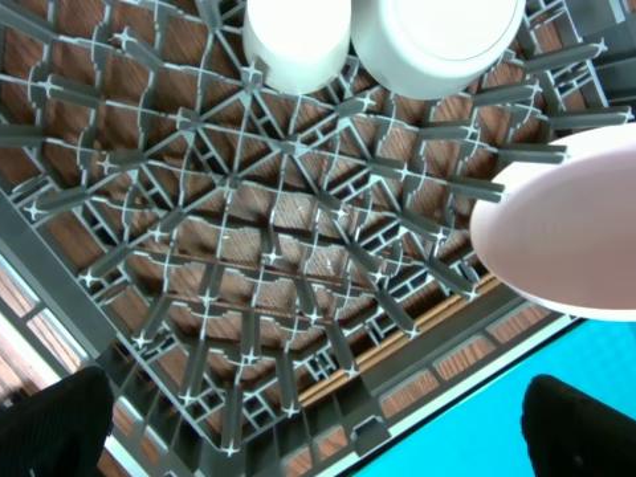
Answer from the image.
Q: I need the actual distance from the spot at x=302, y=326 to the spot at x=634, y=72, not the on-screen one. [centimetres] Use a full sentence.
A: Taking depth into account, the spot at x=302, y=326 and the spot at x=634, y=72 are 34.5 centimetres apart.
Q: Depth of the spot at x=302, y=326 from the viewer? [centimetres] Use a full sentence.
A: In camera coordinates, the spot at x=302, y=326 has a depth of 38.5 centimetres.
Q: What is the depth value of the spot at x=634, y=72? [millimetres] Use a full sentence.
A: From where the picture was taken, the spot at x=634, y=72 is about 343 millimetres away.
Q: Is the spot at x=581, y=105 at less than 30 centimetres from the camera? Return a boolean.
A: False
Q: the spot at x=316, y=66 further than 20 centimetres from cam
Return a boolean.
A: True
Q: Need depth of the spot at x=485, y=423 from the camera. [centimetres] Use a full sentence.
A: In camera coordinates, the spot at x=485, y=423 has a depth of 45.0 centimetres.
